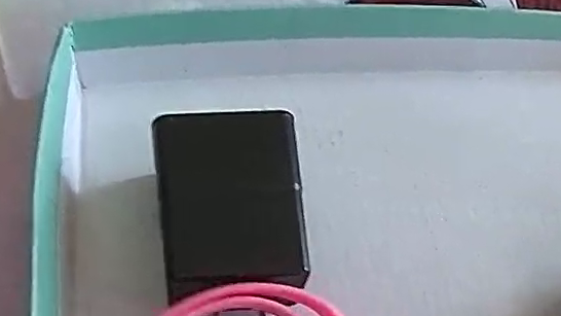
**Question:** Edge to edge, how wide is the black charger at (229, 169)?
**Answer:** 0.038 meters

**Question:** How far from the camera would you say the black charger at (229, 169) is?
**Answer:** 0.173 meters

